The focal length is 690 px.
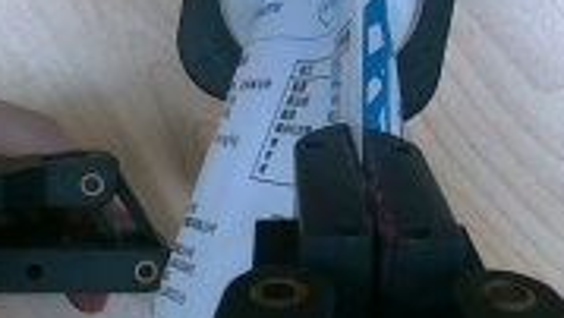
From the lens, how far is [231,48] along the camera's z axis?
7.43 inches

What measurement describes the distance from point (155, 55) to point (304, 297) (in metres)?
0.212

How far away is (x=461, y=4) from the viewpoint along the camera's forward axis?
266 mm

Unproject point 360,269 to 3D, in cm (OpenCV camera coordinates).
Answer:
(0.9, 1.3, 8.0)

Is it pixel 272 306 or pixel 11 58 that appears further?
pixel 11 58

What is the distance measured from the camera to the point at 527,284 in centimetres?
7.6

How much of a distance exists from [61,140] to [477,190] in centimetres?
15.9

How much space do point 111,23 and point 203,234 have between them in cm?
14.3

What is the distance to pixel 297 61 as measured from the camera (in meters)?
0.152

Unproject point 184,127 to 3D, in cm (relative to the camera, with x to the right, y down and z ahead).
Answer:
(-3.8, -1.2, 27.2)

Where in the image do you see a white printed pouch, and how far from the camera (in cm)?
[322,67], 14.5 cm

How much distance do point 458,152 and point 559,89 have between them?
0.047 m

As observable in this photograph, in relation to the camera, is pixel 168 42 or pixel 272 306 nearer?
pixel 272 306

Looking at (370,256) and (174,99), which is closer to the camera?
(370,256)

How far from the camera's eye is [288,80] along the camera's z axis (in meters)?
0.152

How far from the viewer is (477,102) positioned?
268 millimetres

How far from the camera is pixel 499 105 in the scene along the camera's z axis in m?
0.268

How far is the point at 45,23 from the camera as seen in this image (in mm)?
272
